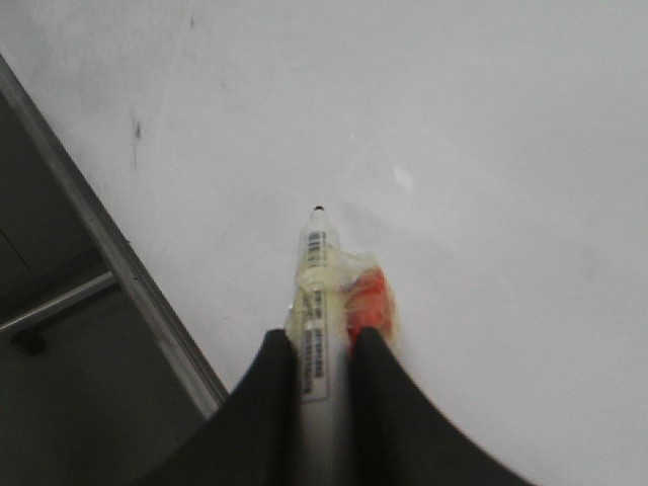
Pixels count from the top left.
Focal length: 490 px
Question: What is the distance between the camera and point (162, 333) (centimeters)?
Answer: Somewhere near 27.1 centimeters.

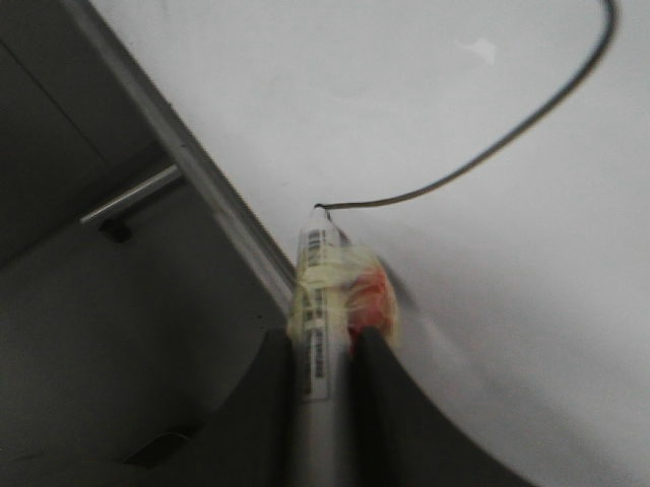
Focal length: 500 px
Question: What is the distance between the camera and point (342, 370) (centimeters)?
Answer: Somewhere near 10.1 centimeters.

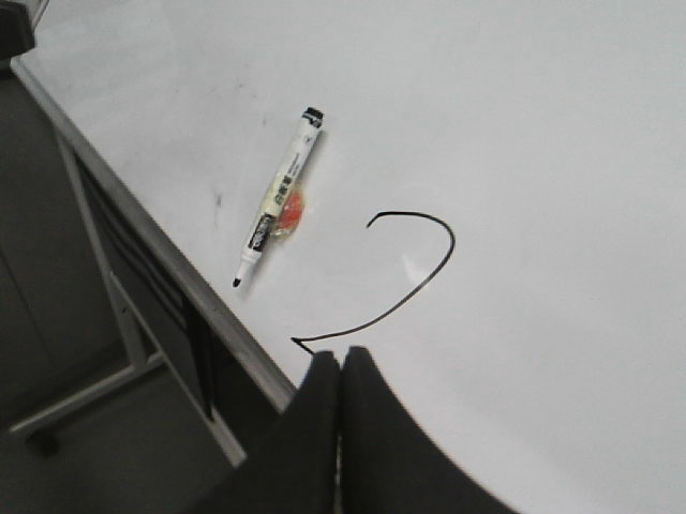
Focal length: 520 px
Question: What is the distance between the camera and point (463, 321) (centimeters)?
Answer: Somewhere near 29.1 centimeters.

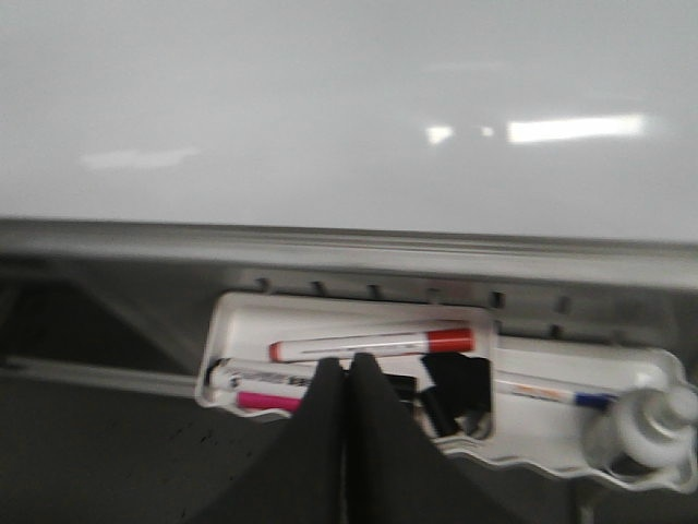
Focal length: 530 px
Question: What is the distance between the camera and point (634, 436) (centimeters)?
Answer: Somewhere near 27.3 centimeters.

